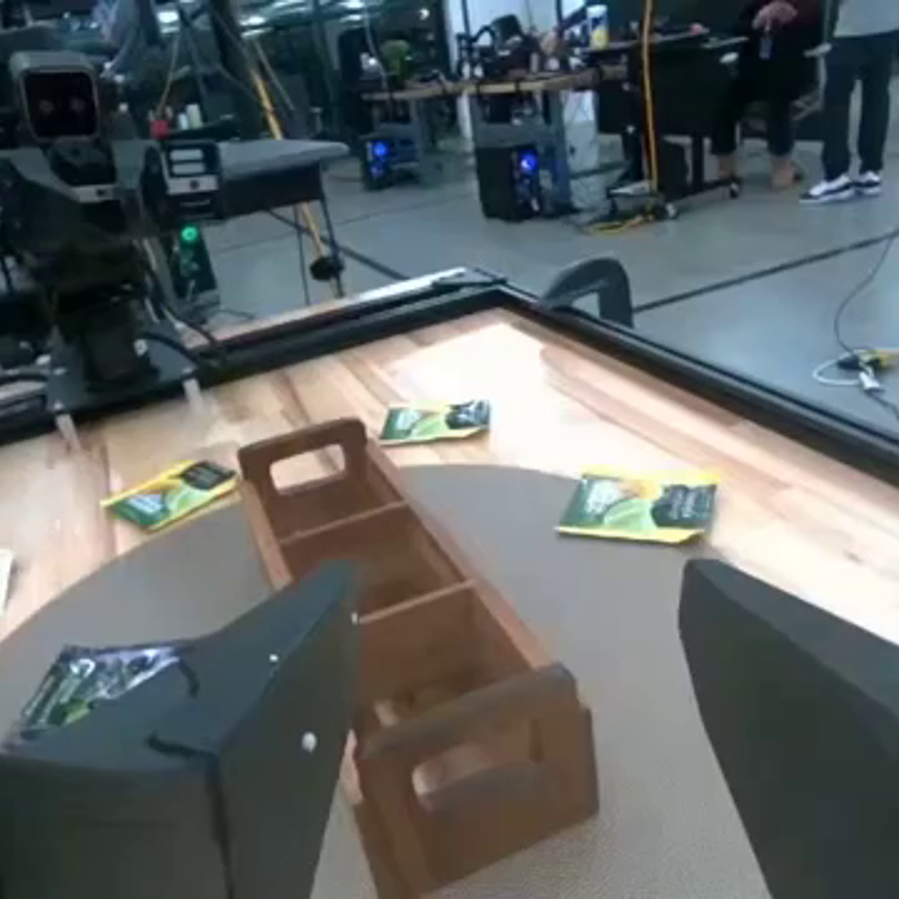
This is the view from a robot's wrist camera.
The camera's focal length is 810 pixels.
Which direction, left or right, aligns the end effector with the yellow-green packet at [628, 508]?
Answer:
right
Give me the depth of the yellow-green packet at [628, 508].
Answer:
about 17.0 inches
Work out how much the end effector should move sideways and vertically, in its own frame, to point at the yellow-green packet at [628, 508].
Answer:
right: 3.2 inches and down: 4.9 inches
